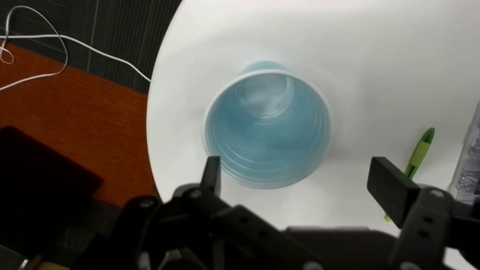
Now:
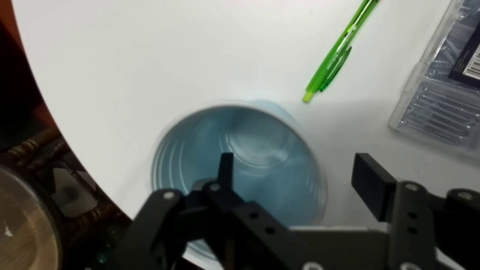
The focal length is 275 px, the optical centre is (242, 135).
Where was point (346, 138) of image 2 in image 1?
hidden
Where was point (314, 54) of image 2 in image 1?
hidden
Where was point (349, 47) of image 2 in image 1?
hidden
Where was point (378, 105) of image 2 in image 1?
hidden
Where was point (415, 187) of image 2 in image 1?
on the gripper
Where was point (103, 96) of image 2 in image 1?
hidden
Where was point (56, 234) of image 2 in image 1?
out of view
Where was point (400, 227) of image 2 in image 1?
on the gripper
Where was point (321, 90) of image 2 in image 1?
hidden
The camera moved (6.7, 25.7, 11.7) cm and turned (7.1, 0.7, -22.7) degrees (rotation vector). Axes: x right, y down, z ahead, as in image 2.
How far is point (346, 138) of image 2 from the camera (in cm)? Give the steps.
In image 1: hidden, so can't triangulate
Estimated depth ≈ 24.4 cm
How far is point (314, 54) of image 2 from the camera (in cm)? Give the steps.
In image 1: hidden, so can't triangulate
Estimated depth ≈ 23.0 cm
